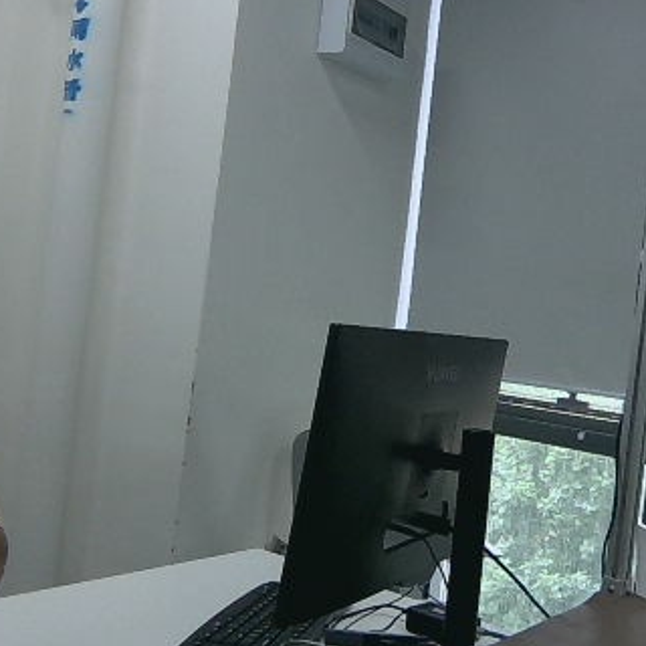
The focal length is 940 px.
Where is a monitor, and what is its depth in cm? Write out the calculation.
Position in the image: (404, 394)
Edges: (377, 591), (408, 331)
Size in pixels = √((408 - 377)² + (591 - 331)²) = 262 px
Real size ≈ 31.2 cm
Depth = focal length · real size / size in pixels = 940 · 31.2 / 262 = 111.9 cm
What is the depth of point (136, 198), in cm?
239.0
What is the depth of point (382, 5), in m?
2.702
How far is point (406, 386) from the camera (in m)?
1.101
